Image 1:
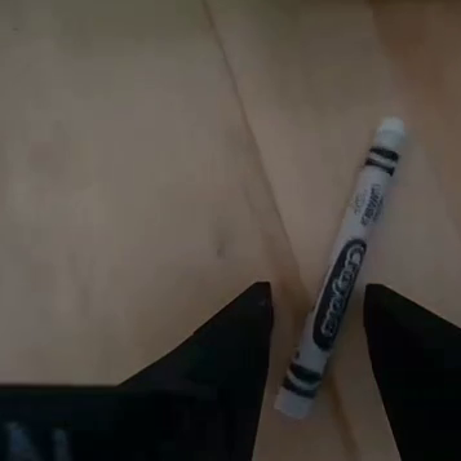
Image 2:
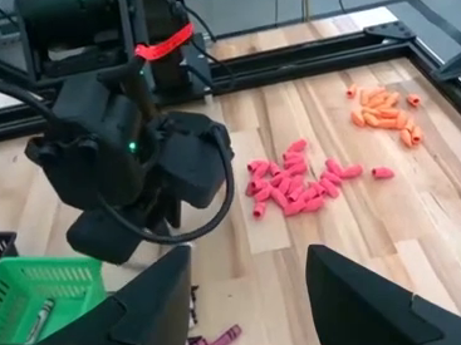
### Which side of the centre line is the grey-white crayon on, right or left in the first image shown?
right

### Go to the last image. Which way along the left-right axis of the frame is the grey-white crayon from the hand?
left

